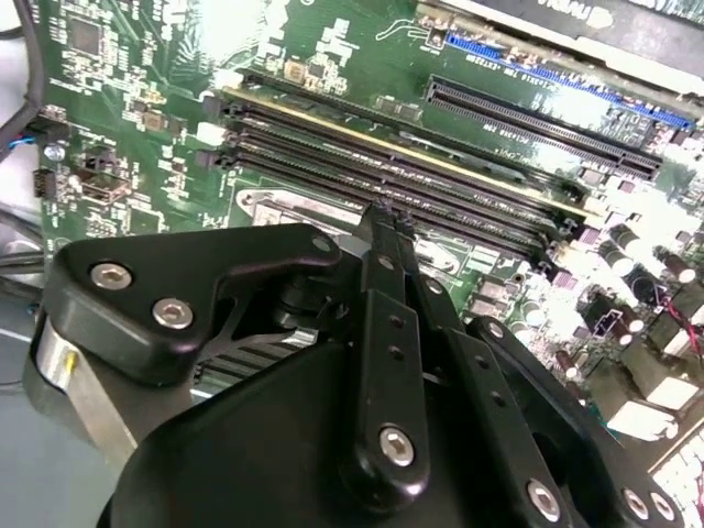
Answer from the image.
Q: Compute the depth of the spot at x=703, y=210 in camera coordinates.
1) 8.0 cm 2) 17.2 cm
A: 2)
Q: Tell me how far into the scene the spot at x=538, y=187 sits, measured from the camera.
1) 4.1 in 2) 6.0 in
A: 2)
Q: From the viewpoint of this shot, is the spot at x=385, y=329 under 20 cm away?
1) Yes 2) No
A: 1)
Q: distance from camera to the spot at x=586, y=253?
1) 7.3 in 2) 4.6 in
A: 1)
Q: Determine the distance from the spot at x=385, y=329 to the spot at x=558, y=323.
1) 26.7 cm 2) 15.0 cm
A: 2)
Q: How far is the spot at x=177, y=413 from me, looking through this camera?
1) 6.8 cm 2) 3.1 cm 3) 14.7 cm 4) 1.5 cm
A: 1)
